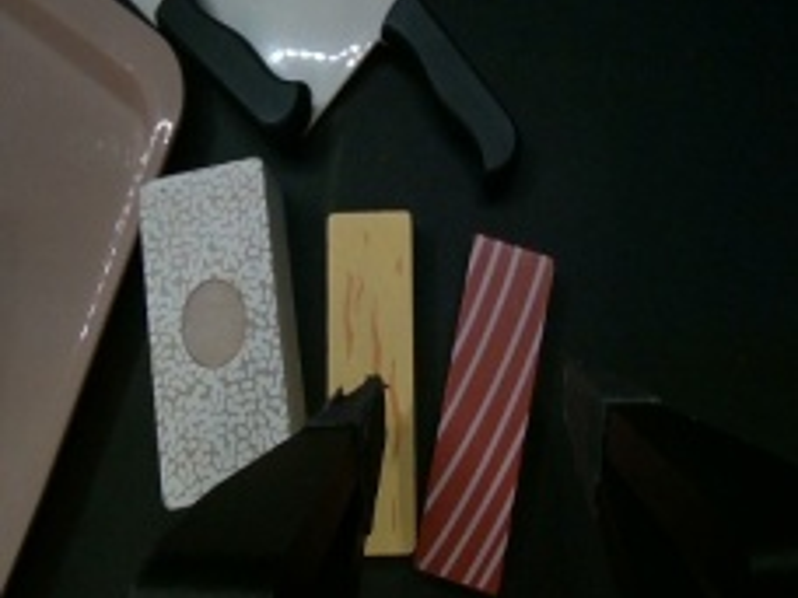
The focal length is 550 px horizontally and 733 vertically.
> Estimate the real-world distance between the similar white speckled packet at (218, 323) and the yellow packet at (372, 292). (Unit: centimeters) Roughly is fine.
5 cm
> Is the breadth of the red striped packet at (491, 403) smaller than 1 cm? Return a boolean.
False
> Give me the range from the camera to the yellow packet at (372, 292). (Unit: centimeters) Roughly is fine.
17 cm
> I want to know how far the red striped packet at (491, 403) is from the camera. (Unit: centimeters) Roughly is fine.
17 cm
